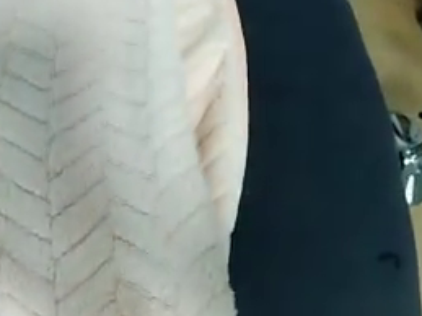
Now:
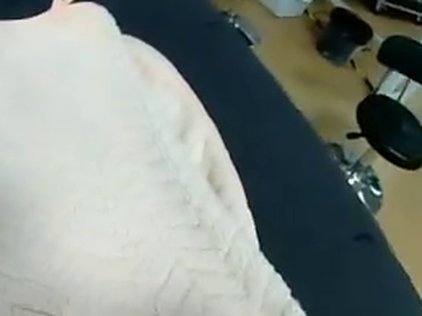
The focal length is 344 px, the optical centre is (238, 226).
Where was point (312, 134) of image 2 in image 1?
[379, 98]
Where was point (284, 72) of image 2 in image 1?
[375, 26]
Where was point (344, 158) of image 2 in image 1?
[408, 135]
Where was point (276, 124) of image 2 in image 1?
[330, 69]
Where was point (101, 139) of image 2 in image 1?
[81, 28]
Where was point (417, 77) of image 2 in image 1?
out of view
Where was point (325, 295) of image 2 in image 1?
out of view
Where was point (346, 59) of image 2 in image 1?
out of view
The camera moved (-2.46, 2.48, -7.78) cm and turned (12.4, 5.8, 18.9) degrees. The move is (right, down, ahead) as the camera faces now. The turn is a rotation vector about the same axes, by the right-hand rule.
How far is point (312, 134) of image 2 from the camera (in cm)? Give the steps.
In image 1: (379, 98)
Lens distortion: too large to triangulate
Estimated depth ~ 31.1 cm
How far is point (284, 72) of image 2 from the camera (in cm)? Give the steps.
In image 1: (375, 26)
Lens distortion: too large to triangulate
Estimated depth ~ 146.1 cm
